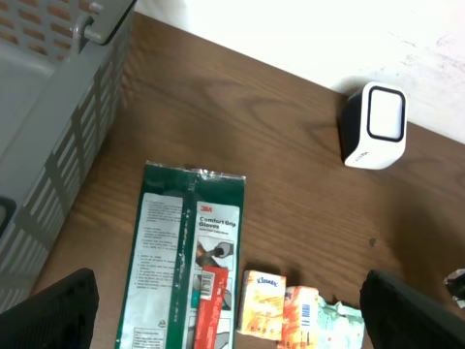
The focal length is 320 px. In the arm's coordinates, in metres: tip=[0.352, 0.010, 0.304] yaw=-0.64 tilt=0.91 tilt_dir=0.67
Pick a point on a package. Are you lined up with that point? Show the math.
Package: at (260, 323)
Going straight down, the gripper lands at: (143, 303)
Error right in the image: about 0.136 m
Error up in the image: about -0.020 m
Image right, in the arm's axes = (cos(yaw), sin(yaw)) = (cos(-0.64), sin(-0.64)) = (0.802, -0.597)
Image up, in the arm's axes = (-sin(yaw), cos(yaw)) = (0.597, 0.802)
Move = error right * image right + error up * image up = 0.136 * (0.802, -0.597) + (-0.020) * (0.597, 0.802) = (0.097, -0.097) m
New position = tip + move = (0.352, 0.010) + (0.097, -0.097) = (0.449, -0.087) m
Length of the move = sqrt(0.097^2 + (-0.097)^2) = 0.137 m
Lined up (within 0.02 m)? 0.137 >= 0.02, so no
